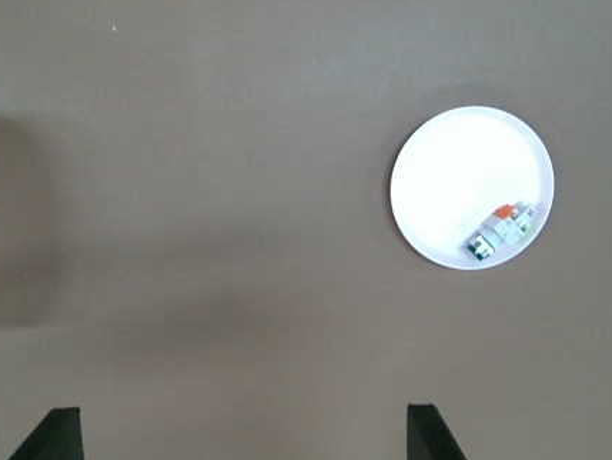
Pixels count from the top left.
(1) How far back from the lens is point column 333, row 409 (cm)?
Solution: 68.9 centimetres
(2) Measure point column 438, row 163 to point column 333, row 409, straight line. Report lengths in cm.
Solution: 32.4 centimetres
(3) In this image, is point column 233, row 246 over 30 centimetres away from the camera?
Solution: Yes
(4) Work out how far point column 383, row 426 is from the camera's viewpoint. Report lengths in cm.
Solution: 69.5 centimetres
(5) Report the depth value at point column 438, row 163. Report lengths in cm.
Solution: 64.0 centimetres
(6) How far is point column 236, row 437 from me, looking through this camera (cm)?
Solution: 69.2 centimetres
